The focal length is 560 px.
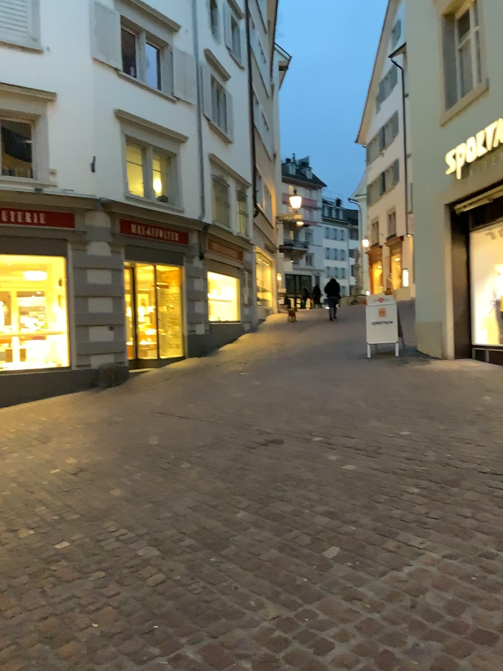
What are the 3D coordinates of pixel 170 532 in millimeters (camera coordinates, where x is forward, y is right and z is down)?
(3240, -467, 1187)

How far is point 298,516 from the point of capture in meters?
3.21

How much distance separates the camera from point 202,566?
277 cm

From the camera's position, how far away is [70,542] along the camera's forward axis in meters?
3.29

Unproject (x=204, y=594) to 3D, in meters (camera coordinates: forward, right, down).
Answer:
(2.49, -0.21, 1.19)

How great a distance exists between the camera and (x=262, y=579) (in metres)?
2.56

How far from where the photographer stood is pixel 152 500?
3828mm

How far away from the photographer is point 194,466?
14.7ft

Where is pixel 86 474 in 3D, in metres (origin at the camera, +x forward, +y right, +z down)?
(4.71, -1.39, 1.24)

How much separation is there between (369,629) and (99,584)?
1.36 m

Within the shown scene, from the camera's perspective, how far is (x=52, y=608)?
2578mm

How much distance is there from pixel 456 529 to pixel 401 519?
0.30 m

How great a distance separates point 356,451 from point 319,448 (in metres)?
0.32

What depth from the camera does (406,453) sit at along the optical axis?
160 inches

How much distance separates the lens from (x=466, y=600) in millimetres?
2180
